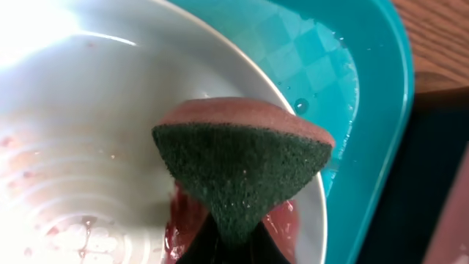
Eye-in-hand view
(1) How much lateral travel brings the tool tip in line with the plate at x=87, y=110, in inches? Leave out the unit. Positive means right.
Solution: -2.0
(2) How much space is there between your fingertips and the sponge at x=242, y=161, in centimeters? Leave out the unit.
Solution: 4.0
